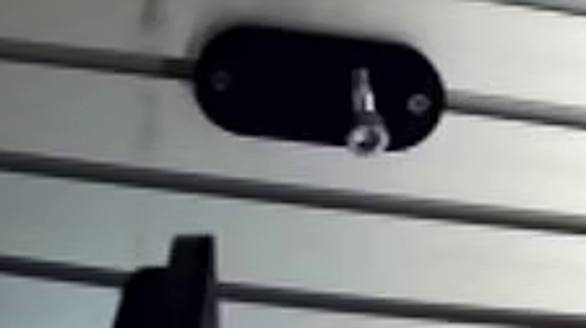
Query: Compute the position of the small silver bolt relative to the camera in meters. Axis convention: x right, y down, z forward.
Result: (0.029, -0.009, 0.377)
